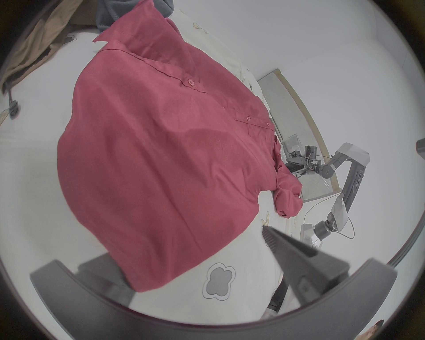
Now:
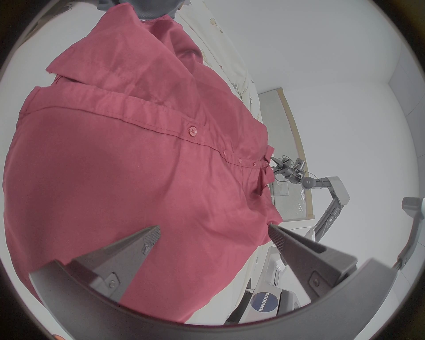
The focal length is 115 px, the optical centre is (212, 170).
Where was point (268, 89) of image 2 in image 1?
[265, 73]
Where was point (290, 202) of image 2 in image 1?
[314, 179]
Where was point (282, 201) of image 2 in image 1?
[306, 180]
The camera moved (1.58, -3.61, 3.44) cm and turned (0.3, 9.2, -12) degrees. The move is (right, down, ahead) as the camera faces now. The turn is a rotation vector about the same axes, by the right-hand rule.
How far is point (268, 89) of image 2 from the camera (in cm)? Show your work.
In image 1: (265, 73)
Lens distortion: too large to triangulate
Depth ≈ 113.0 cm
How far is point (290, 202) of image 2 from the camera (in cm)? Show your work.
In image 1: (314, 179)
Lens distortion: too large to triangulate
Depth ≈ 97.1 cm
